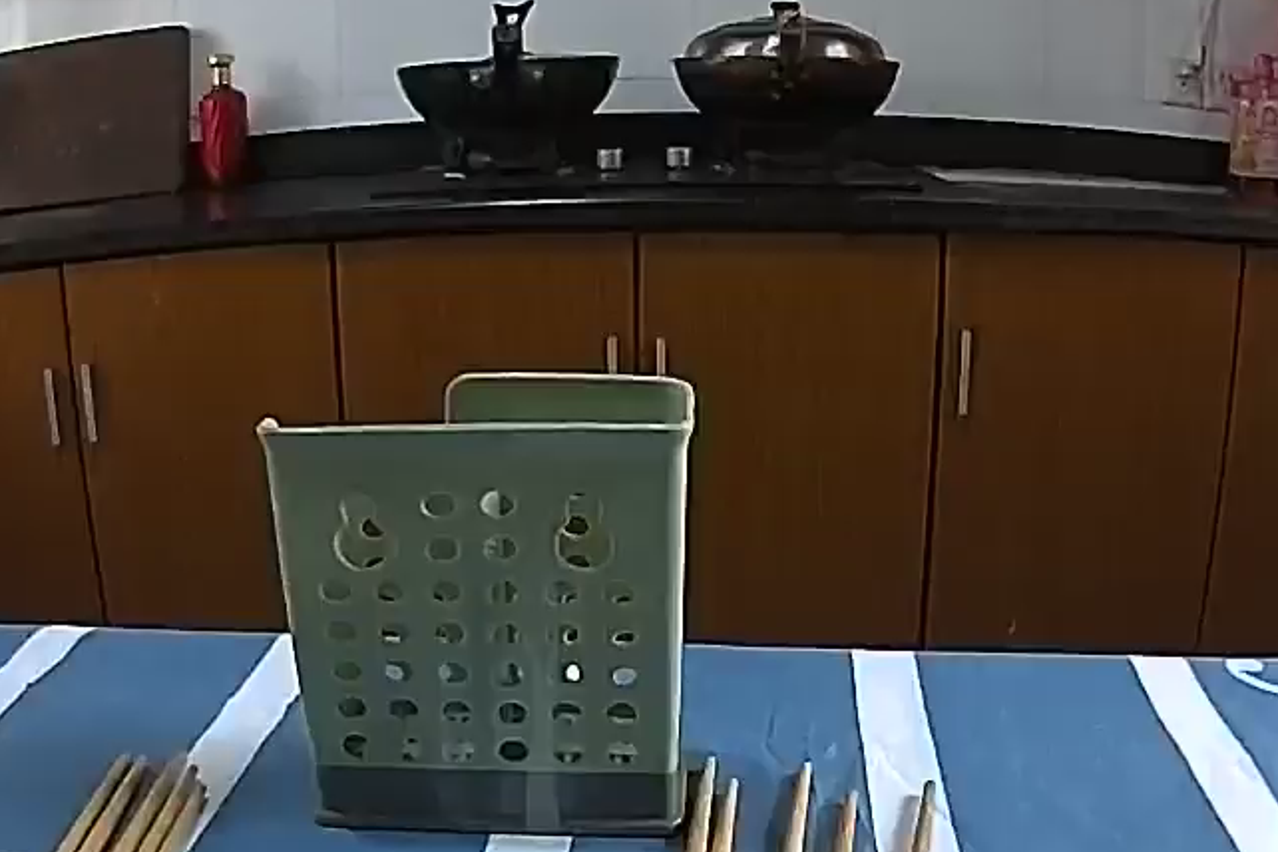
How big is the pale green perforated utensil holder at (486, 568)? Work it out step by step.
Physical size ≈ 15.5 cm
Opposite edges: (476, 377), (476, 831)
Apparent size = 831 - 377 = 454 px
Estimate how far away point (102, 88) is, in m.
1.80
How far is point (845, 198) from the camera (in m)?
1.43
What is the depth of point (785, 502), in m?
1.57
